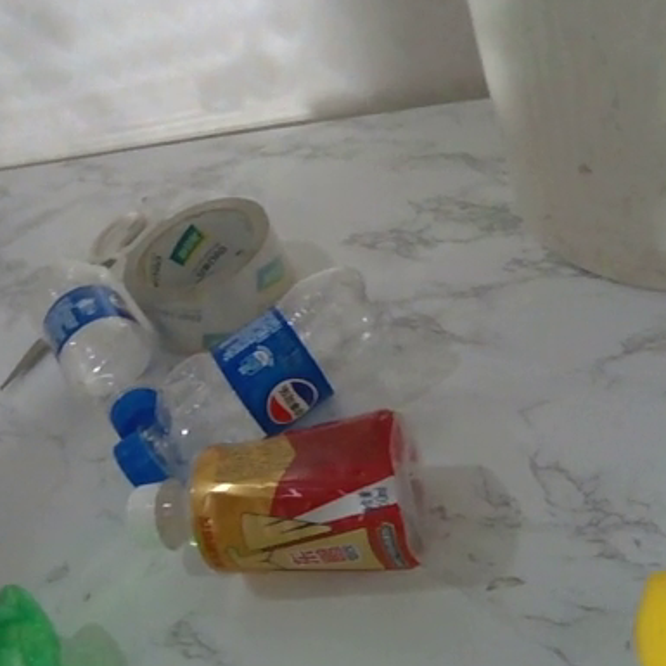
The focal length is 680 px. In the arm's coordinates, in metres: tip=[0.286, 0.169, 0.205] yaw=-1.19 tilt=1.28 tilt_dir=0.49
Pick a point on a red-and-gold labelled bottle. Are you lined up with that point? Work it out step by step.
Red-and-gold labelled bottle: pixel (298, 500)
Spot straight below the gripper: below the image
Offset right in the image ≈ -0.048 m
Offset up in the image ≈ 0.113 m
Image right, in the arm's axes = (cos(yaw), sin(yaw)) = (cos(-1.19), sin(-1.19)) = (0.372, -0.928)
Image up, in the arm's axes = (-sin(yaw), cos(yaw)) = (0.928, 0.372)
Move = offset right × image right + offset up × image up = -0.048 × (0.372, -0.928) + 0.113 × (0.928, 0.372) = (0.087, 0.087) m
New position = tip + move = (0.286, 0.169) + (0.087, 0.087) = (0.373, 0.256) m
Distance to move = √(0.087² + 0.087²) = 0.123 m
Lined up (within 0.02 m)? 0.123 ≥ 0.02, so no
